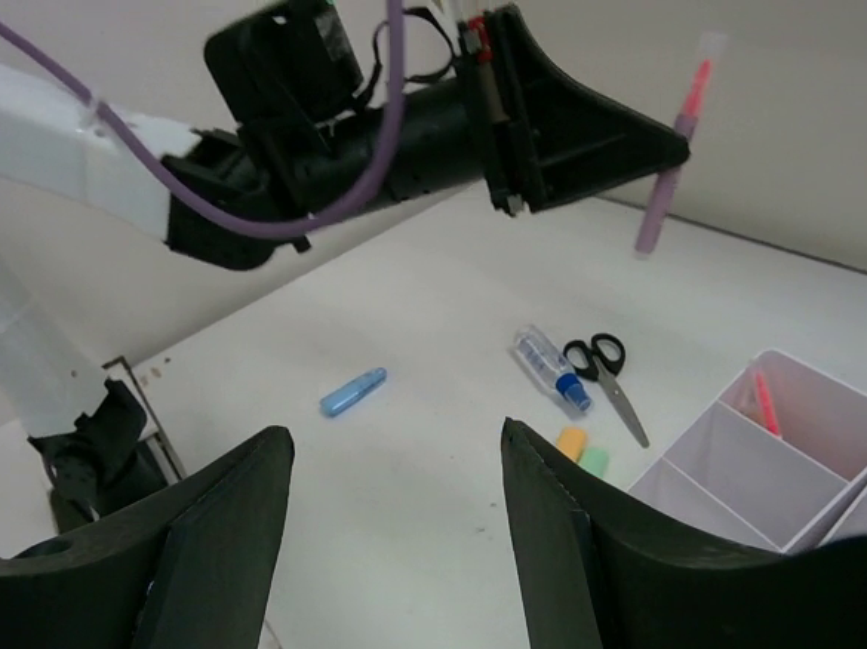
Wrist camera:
[request] distance from fingertips to the green highlighter @ (596, 458) (centimeters)?
[reply] 41.1
[request] distance from fingertips to the organiser @ (806, 488) (centimeters)?
[reply] 32.9
